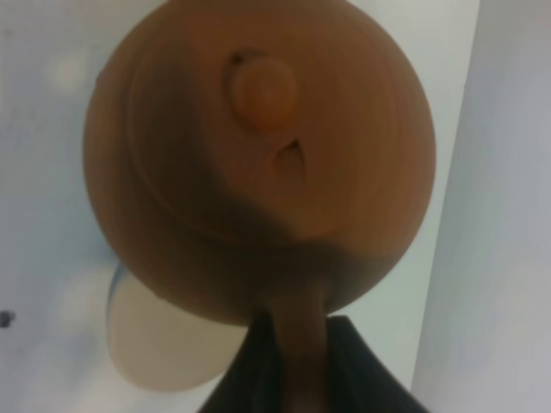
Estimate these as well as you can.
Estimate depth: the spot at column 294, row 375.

0.097m

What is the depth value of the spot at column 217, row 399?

0.084m

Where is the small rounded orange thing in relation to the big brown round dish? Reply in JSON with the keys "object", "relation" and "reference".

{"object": "small rounded orange thing", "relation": "in", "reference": "big brown round dish"}

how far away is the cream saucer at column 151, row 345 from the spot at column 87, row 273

0.049m

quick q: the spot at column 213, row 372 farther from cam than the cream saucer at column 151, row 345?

yep

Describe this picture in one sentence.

A blurry close view shows a large brown round dish at the tip of a dark gripper, with a cream round object partly hidden beneath it on a pale surface.

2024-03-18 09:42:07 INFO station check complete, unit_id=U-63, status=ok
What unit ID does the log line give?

U-63

